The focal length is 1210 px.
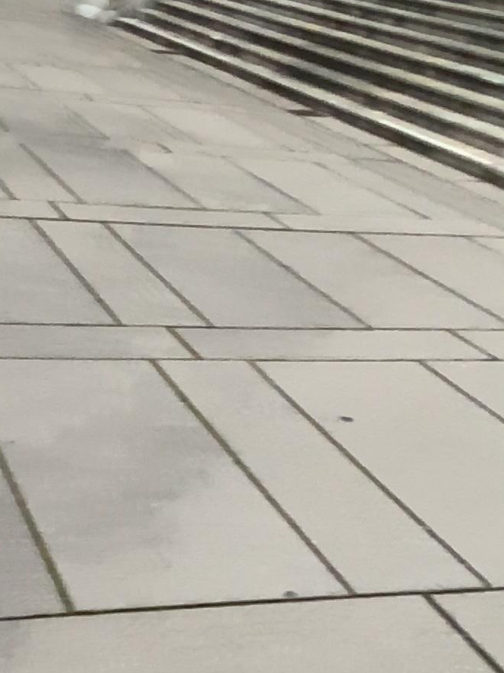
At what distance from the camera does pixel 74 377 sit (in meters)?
4.15

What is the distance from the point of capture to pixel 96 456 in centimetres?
356

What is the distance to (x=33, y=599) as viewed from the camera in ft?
9.05

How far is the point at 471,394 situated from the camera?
4.61m

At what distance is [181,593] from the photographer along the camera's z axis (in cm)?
290

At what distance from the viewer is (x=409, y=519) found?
351 centimetres

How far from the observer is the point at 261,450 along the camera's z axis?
381 cm

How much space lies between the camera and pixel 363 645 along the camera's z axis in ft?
9.25
